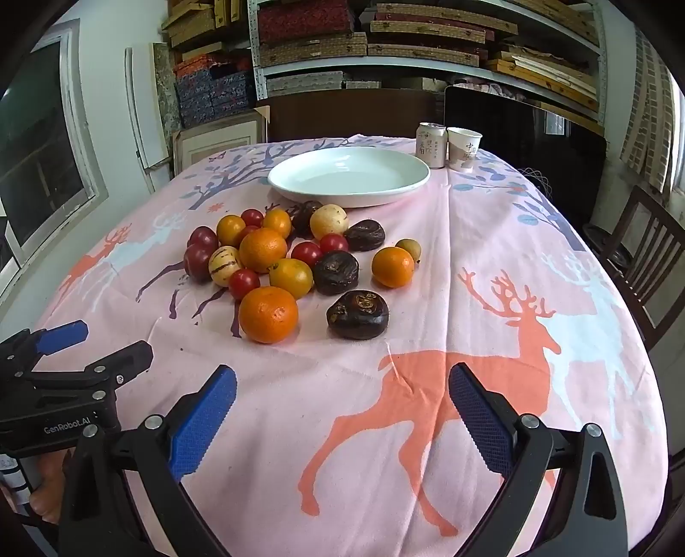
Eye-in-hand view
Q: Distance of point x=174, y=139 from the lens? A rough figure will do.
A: 114 centimeters
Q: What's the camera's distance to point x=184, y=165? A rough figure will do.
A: 122 centimeters
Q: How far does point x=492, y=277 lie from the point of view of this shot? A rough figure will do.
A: 24 centimeters
